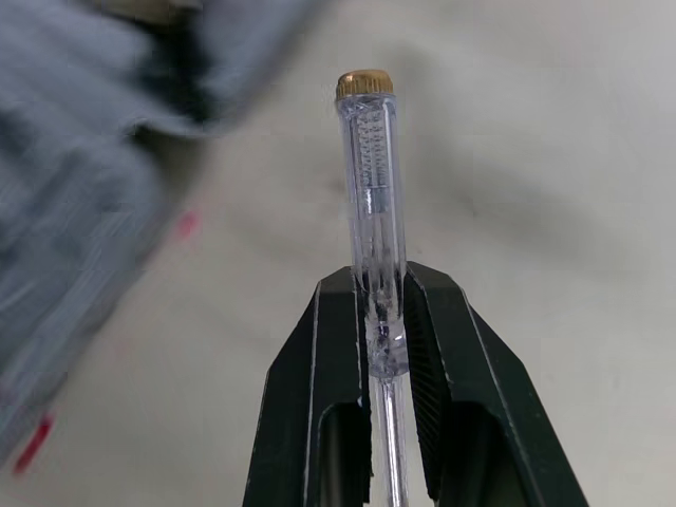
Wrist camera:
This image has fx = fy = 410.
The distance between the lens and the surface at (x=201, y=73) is 0.121 meters.
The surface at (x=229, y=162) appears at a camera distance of 0.129 meters.
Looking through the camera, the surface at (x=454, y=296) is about 0.075 meters away.
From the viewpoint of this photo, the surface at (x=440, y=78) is 0.128 meters away.
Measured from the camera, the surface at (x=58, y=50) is 0.119 meters away.
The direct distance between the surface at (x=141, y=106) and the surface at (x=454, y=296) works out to 0.103 meters.
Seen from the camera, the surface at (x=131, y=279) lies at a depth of 0.127 meters.
